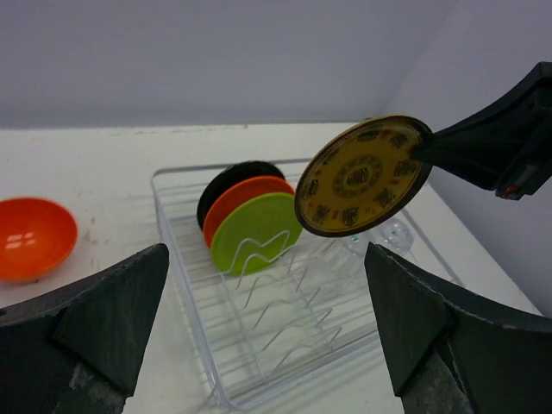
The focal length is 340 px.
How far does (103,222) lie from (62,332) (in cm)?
46.5

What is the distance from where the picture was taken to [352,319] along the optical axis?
542mm

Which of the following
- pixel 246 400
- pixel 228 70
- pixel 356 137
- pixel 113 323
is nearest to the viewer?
pixel 113 323

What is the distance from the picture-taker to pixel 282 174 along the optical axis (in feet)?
1.647

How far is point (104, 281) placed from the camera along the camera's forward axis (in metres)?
0.098

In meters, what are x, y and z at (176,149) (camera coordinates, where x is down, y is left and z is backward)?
(-0.114, 0.200, -0.637)

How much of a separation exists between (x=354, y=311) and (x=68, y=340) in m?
0.523

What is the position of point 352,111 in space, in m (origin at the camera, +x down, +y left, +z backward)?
(-0.280, -0.202, -0.960)

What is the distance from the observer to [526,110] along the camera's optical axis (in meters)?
0.253

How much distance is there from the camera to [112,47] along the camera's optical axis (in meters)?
0.530

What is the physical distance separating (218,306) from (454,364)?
1.400 feet

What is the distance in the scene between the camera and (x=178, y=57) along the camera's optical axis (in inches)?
23.41

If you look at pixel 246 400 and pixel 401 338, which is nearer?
pixel 401 338

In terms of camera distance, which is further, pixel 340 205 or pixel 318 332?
pixel 318 332

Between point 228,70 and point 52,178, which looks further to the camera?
point 228,70

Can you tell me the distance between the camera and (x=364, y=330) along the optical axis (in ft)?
1.763

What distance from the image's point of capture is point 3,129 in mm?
548

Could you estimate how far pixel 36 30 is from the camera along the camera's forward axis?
46.8cm

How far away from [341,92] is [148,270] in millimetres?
841

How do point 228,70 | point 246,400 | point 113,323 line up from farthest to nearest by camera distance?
point 228,70 → point 246,400 → point 113,323

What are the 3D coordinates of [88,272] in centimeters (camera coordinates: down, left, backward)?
(8.2, 25.5, -44.0)

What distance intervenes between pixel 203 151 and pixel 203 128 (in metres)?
0.071

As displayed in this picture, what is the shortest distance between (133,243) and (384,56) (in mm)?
732
